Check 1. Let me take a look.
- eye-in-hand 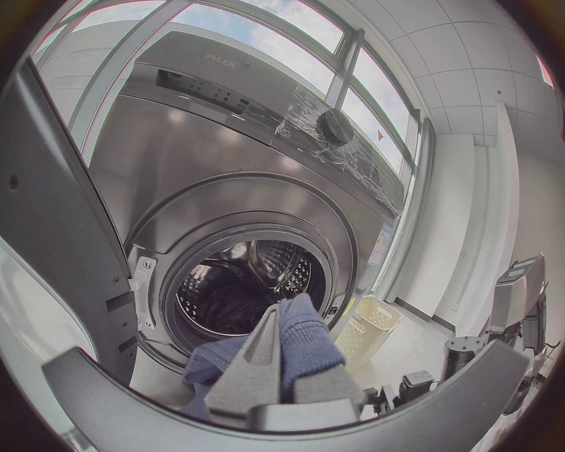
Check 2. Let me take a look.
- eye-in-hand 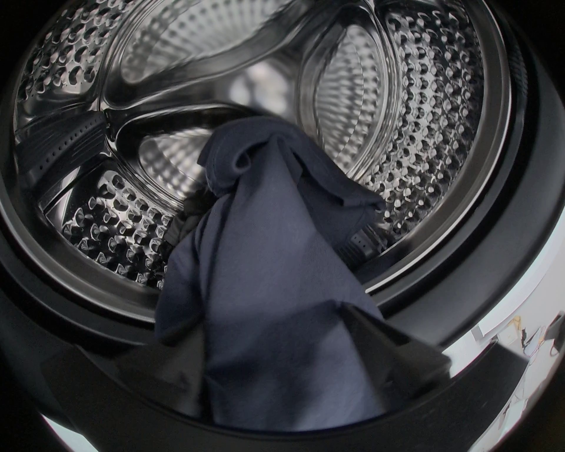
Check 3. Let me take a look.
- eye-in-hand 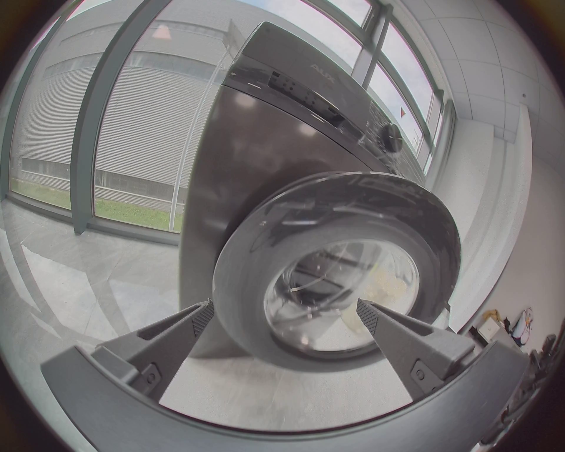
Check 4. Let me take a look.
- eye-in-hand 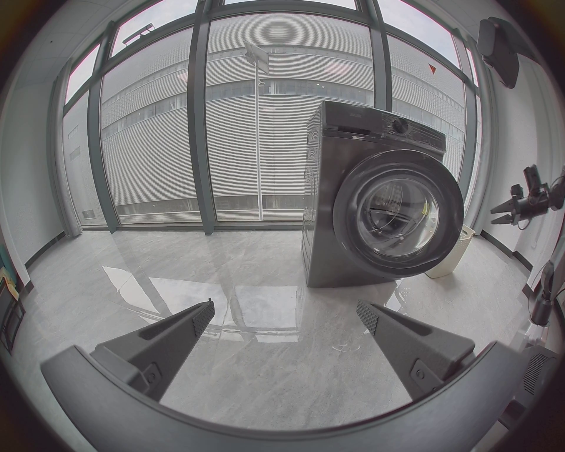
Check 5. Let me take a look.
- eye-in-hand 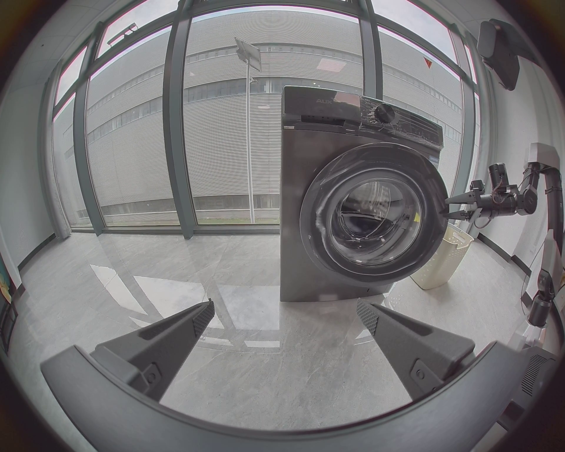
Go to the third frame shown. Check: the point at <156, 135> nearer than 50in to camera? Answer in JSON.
{"answer": true}
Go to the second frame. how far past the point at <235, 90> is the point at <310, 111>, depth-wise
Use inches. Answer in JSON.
{"answer_in": 1.6}
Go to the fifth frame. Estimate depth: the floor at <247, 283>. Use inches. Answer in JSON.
{"answer_in": 31.4}
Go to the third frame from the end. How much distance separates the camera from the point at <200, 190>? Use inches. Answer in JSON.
{"answer_in": 7.0}
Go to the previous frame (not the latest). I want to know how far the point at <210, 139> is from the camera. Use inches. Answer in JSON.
{"answer_in": 42.4}
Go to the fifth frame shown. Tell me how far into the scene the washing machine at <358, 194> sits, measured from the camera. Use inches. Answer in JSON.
{"answer_in": 18.0}
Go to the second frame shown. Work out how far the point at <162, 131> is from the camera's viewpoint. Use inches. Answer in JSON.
{"answer_in": 6.4}
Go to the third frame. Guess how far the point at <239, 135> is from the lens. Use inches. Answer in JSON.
{"answer_in": 6.4}
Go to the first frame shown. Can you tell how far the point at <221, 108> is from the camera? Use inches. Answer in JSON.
{"answer_in": 5.5}
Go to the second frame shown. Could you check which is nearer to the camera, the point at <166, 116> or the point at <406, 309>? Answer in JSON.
{"answer": "point at <406, 309>"}
